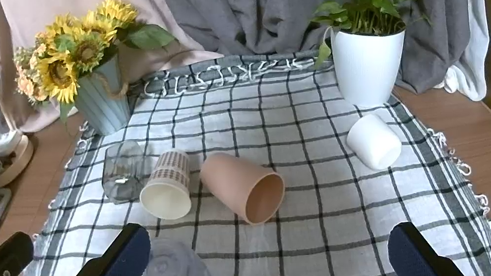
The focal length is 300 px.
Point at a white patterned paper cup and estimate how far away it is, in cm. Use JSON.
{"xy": [168, 186], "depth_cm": 39.5}
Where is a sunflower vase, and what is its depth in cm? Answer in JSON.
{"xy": [92, 77], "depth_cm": 50.8}
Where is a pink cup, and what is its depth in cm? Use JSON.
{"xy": [244, 188], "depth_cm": 36.5}
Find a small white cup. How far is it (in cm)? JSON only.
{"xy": [372, 141], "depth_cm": 41.9}
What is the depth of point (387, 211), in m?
0.386
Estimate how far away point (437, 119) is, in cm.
52.5
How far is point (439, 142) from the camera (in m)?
0.464
